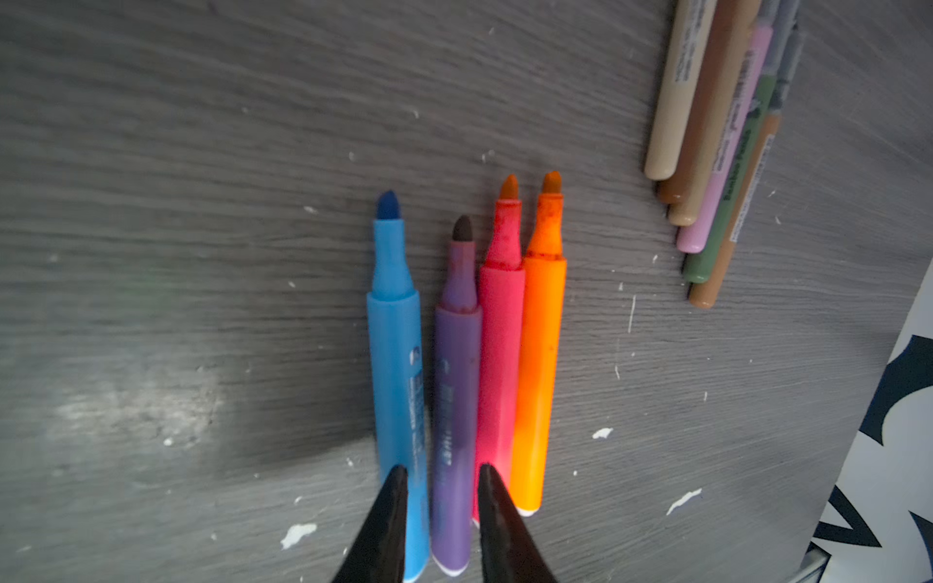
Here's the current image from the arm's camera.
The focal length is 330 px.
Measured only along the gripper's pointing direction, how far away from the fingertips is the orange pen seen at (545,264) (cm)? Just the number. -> 3.1
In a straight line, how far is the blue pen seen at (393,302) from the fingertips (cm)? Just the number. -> 5.2
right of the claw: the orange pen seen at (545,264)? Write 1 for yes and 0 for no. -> 1
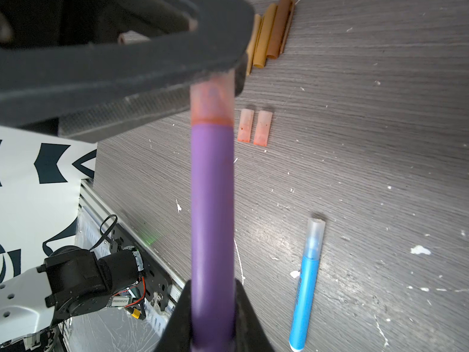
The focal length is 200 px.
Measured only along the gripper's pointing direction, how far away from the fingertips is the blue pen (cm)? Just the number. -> 9.4
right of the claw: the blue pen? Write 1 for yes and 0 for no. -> 1
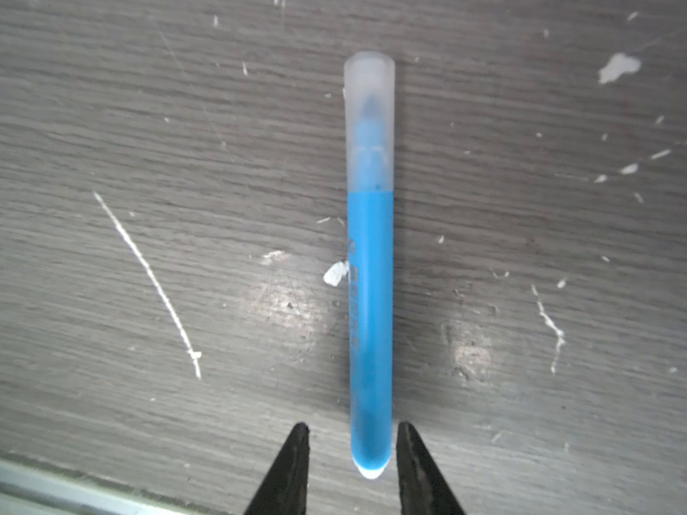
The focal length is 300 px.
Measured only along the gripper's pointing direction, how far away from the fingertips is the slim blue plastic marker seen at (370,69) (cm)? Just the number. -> 4.2
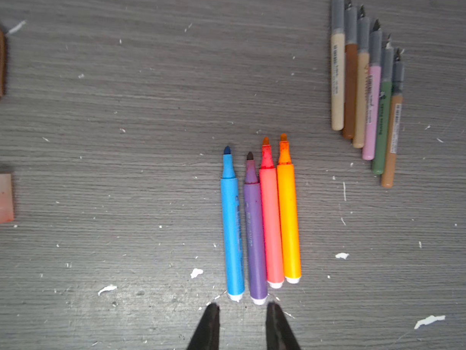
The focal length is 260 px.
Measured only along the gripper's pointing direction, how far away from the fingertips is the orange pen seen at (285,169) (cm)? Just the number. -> 13.5
